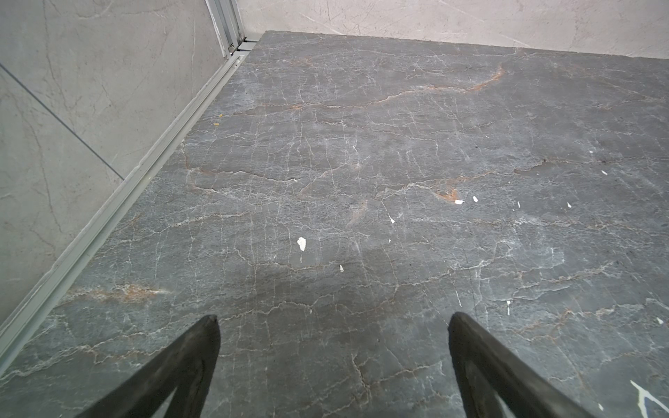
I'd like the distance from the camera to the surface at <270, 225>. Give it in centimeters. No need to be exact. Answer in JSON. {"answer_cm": 18}
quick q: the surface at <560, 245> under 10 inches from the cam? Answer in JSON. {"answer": true}
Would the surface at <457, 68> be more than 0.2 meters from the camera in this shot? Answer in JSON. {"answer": true}
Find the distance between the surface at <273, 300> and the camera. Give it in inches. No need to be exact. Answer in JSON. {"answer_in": 6}
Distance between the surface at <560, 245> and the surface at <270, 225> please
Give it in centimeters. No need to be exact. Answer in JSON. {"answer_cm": 21}
